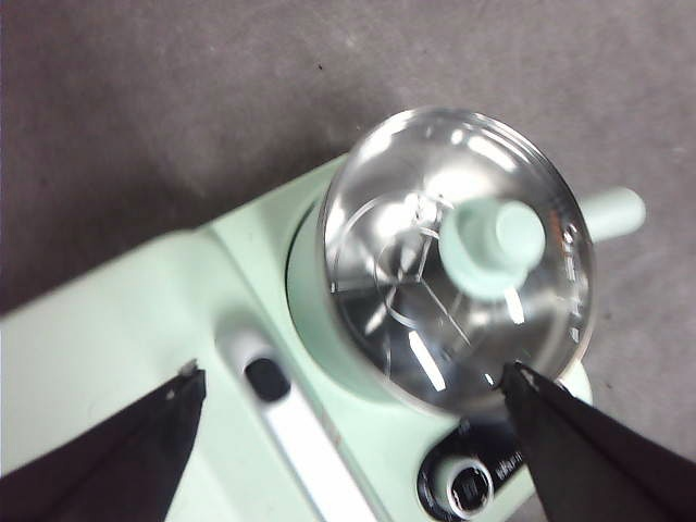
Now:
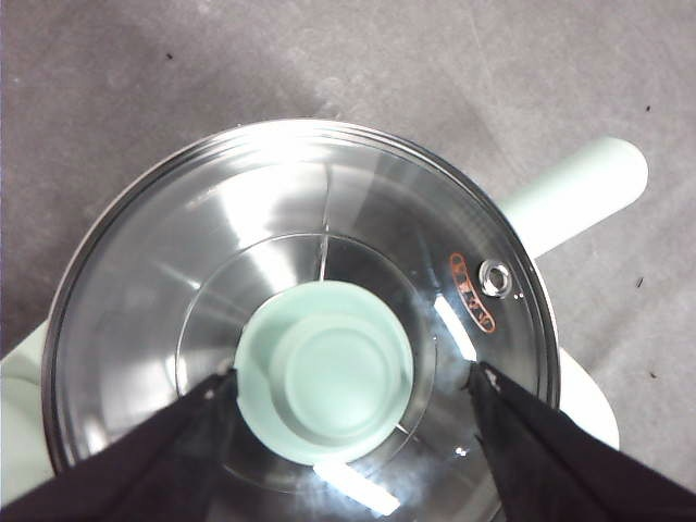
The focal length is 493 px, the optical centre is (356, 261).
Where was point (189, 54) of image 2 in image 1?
[334, 70]
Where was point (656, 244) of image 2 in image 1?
[619, 290]
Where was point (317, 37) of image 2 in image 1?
[420, 85]
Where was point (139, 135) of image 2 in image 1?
[289, 113]
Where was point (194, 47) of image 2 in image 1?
[338, 66]
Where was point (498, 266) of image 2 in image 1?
[571, 225]
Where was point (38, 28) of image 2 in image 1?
[234, 19]
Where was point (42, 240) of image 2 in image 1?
[206, 166]
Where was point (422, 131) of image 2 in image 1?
hidden
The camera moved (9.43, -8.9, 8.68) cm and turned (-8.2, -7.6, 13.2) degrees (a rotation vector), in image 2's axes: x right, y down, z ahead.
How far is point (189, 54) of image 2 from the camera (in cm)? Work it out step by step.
Match in image 1: (334, 70)
Lens distortion: small
Corrected for the turn = (334, 70) rotated by (8.2, 7.6, -13.2) degrees = (345, -12)
Parallax in x = 345 - 189 = 156 px
Pixels from centre = 345 - 356 = -11 px
Depth = (focal length * move right - pixels from centre * move ahead) / parallax = (493 * 9.43 - (-11) * 8.68) / 156 = (4648.99 - (-95.48)) / 156 = 4744.47 / 156 = 30.4 cm
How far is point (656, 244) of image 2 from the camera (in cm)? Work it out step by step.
Match in image 1: (619, 290)
Lens distortion: small
Corrected for the turn = (619, 290) rotated by (8.2, 7.6, -13.2) degrees = (704, 144)
Parallax in y = 144 - 244 = -100 px
Pixels from centre = 144 - 261 = -117 px
Depth = (focal length * move down - pixels from centre * move ahead) / parallax = (493 * (-8.9) - (-117) * 8.68) / (-100) = (-4387.7 - (-1015.56)) / (-100) = -3372.14 / (-100) = 33.7 cm
